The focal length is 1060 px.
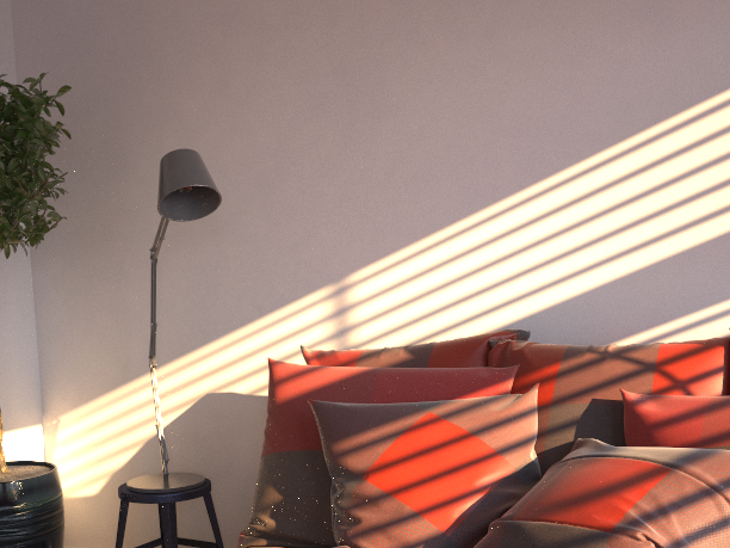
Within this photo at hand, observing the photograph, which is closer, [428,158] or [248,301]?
[428,158]

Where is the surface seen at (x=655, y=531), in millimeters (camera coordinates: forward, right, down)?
(2085, 572, 508)

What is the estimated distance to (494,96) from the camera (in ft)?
10.9

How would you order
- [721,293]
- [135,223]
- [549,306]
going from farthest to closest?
[135,223], [549,306], [721,293]

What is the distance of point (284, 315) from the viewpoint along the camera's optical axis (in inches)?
147

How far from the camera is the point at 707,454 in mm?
2264

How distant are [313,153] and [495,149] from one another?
2.18ft

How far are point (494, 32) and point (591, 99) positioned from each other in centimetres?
37

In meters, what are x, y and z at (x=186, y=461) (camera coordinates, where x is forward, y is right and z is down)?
(4.00, -0.69, 0.72)

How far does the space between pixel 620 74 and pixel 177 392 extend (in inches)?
77.4

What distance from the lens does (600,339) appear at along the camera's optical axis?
3185 mm

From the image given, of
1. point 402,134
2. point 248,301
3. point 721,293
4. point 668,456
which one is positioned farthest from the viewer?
point 248,301

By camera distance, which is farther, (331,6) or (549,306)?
(331,6)

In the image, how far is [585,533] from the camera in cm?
212

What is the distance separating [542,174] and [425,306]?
0.56m

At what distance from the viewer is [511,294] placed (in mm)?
3319

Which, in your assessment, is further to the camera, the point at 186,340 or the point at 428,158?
the point at 186,340

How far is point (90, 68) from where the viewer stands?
4146 mm

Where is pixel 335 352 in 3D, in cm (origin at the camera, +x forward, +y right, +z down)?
(339, -9, 25)

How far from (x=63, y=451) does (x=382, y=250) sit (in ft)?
5.74

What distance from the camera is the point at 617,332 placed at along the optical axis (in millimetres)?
3158

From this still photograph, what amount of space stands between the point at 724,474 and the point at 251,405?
2.00m

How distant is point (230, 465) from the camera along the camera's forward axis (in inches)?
153
